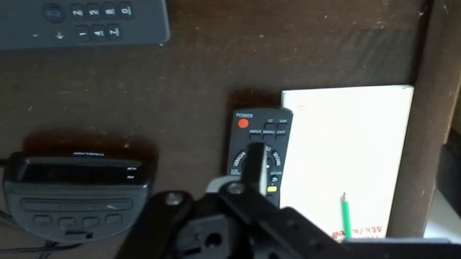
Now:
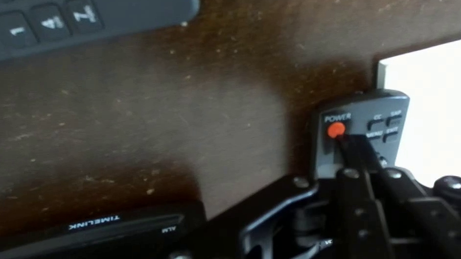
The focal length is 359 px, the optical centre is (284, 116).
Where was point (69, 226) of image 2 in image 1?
[74, 153]
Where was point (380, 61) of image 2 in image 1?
[283, 91]
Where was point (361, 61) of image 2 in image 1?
[270, 88]
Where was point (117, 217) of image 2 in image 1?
[103, 154]
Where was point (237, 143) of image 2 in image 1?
[186, 126]
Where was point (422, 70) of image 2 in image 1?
[311, 102]
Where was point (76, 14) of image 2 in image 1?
[111, 31]
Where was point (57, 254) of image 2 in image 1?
[64, 165]
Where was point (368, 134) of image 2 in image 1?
[264, 130]
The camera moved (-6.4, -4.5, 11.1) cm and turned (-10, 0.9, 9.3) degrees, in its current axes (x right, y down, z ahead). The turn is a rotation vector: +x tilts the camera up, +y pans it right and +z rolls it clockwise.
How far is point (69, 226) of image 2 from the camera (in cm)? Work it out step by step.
Same point in image 1: (74, 153)
Lens distortion: small
Without the rotation = (74, 153) rotated by (10, -0.9, -9.3) degrees = (72, 124)
Shift in y = 124 - 226 = -102 px
Pixels from centre = 124 - 116 = 8 px
Depth = (focal length · move down - pixels from centre · move ahead) / shift = (359 · (-4.5) - 8 · 11.1) / (-102) = (-1615.5 - 88.8) / (-102) = -1704.3 / (-102) = 16.7 cm
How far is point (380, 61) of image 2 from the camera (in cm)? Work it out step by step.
Same point in image 1: (283, 91)
Lens distortion: small
Without the rotation = (283, 91) rotated by (10, -0.9, -9.3) degrees = (268, 28)
Shift in x = 268 - 380 = -112 px
Pixels from centre = 268 - 284 = -16 px
Depth = (focal length · move right - pixels from centre · move ahead) / shift = (359 · (-6.4) - (-16) · 11.1) / (-112) = (-2297.6 - (-177.6)) / (-112) = -2120 / (-112) = 18.9 cm
